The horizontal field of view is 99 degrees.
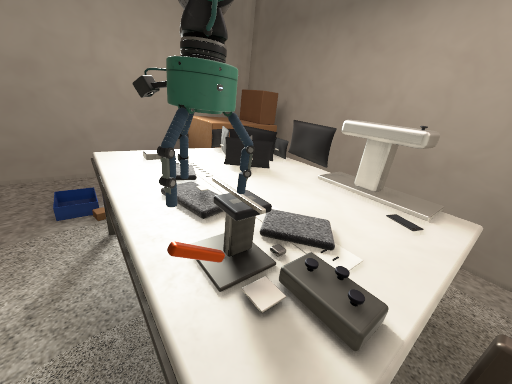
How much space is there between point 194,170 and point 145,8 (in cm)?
276.8

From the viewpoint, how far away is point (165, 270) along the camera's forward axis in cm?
66.4

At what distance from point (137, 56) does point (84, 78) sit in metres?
0.711

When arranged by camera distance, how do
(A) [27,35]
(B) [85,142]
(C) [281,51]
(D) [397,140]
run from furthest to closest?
1. (C) [281,51]
2. (B) [85,142]
3. (A) [27,35]
4. (D) [397,140]

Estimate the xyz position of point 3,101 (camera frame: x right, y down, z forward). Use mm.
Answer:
(-2728, -978, 2375)

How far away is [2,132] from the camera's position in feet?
8.040

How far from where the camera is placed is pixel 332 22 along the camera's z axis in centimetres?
269.9

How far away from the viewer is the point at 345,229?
102.3 centimetres

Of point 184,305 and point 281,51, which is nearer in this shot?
point 184,305

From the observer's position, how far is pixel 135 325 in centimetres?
124.3

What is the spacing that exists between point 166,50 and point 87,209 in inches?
94.89

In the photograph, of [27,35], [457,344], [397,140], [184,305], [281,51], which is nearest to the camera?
[184,305]

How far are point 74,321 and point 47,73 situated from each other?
2783mm

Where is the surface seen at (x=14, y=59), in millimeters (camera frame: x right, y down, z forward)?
(-2547, -1397, 2318)

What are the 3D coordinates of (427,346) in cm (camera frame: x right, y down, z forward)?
(103.3, 93.1, 132.4)

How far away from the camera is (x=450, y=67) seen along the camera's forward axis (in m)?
1.942

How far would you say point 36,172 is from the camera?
2743 millimetres

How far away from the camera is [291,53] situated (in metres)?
3.243

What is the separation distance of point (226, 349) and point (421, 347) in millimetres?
1470

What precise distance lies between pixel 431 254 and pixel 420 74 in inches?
79.73

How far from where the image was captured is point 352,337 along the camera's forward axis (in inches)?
19.29

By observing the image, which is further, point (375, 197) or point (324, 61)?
point (324, 61)

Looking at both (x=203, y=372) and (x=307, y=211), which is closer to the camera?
(x=203, y=372)
